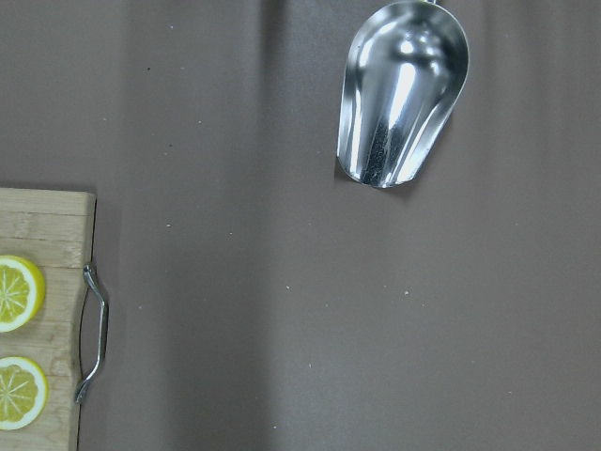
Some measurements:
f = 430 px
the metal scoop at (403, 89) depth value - 35.8 centimeters
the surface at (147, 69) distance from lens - 39.1 centimeters
